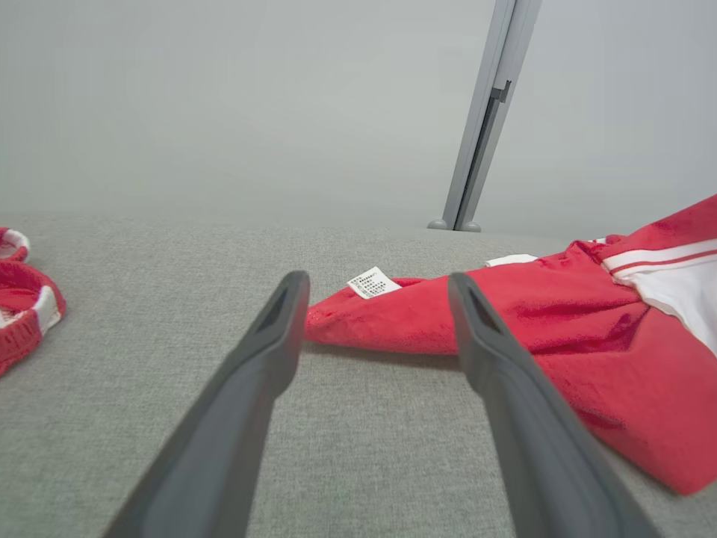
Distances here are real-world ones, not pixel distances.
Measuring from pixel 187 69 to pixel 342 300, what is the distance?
514 millimetres

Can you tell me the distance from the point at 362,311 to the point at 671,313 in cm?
20.2

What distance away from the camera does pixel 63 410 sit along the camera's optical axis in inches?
7.37

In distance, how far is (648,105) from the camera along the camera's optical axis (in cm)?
59.0

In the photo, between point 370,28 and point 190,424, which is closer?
point 190,424

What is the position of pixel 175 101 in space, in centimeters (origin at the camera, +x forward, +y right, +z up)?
(58.0, -28.5, 26.0)

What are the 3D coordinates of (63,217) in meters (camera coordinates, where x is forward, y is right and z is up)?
(0.368, -0.285, 0.050)

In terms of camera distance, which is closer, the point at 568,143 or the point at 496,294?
the point at 496,294

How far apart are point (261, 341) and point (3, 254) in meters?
0.302

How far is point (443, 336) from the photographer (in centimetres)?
20.8

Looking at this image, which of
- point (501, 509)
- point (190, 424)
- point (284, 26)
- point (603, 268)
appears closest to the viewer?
point (190, 424)

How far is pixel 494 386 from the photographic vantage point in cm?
7.2

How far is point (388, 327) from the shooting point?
8.41 inches

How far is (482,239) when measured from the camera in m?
0.386

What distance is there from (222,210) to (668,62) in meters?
0.818

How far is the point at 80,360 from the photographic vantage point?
0.213 meters

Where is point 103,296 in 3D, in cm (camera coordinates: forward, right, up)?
(26.0, -17.3, -1.8)

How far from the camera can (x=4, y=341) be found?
0.195 metres

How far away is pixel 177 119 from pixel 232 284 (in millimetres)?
447

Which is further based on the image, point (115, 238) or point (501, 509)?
point (115, 238)

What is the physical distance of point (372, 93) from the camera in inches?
22.77

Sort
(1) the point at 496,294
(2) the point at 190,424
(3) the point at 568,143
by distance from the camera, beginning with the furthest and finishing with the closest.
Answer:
(3) the point at 568,143
(1) the point at 496,294
(2) the point at 190,424
